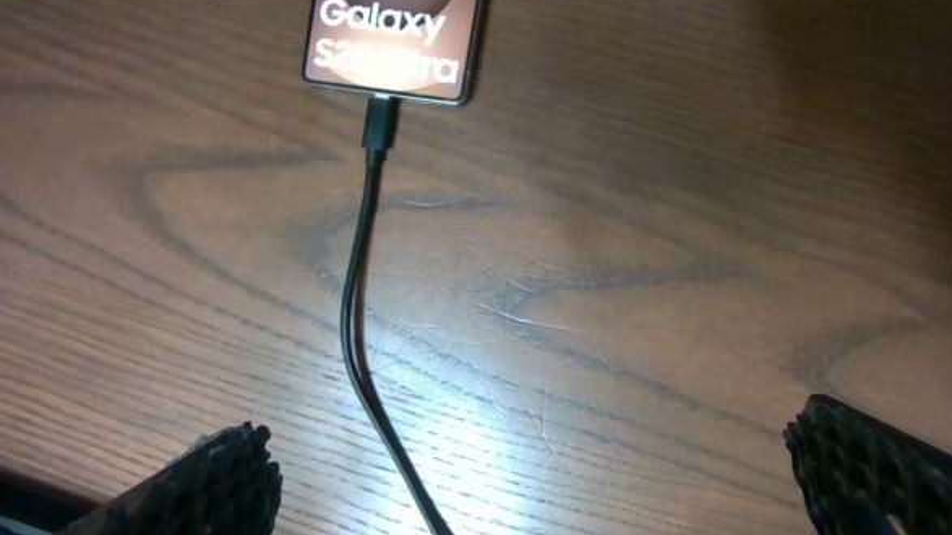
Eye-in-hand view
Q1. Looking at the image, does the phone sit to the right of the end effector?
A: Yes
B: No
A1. B

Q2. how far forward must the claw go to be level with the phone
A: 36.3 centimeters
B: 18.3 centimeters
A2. B

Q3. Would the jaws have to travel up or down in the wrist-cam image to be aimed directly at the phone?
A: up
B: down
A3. A

